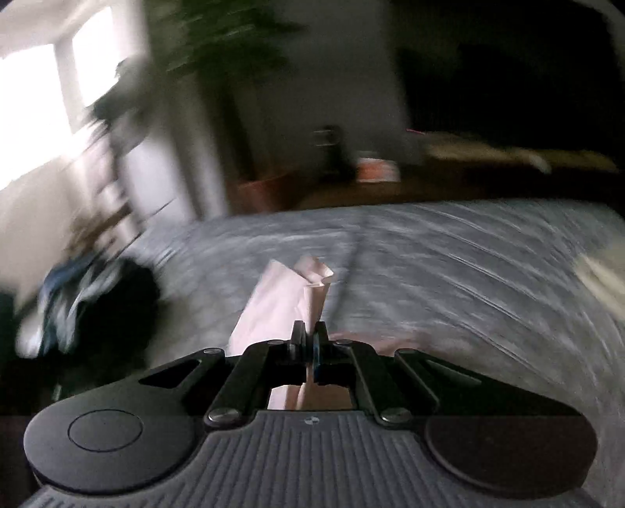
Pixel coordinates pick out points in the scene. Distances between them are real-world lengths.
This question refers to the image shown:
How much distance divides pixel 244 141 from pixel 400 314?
130.5cm

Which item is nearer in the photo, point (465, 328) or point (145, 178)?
point (465, 328)

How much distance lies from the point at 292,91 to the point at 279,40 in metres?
0.284

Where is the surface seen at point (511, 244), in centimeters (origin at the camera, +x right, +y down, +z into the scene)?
(34.7, -3.2, 41.8)

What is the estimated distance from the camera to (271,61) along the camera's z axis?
1064 millimetres

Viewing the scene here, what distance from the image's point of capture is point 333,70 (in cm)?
114.7

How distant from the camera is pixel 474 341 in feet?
0.943

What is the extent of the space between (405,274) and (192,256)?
449 mm

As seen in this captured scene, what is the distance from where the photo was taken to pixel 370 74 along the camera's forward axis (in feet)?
3.675

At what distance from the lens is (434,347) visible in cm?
29.5

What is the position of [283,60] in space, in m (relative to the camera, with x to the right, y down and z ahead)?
(-0.128, -0.970, 1.162)

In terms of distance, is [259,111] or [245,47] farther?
[259,111]

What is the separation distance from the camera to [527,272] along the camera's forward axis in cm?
35.2

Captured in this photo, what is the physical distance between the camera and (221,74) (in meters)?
0.978

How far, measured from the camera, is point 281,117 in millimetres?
1331

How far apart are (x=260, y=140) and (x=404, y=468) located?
1534 millimetres

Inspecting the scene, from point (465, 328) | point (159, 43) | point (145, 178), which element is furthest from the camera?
point (145, 178)
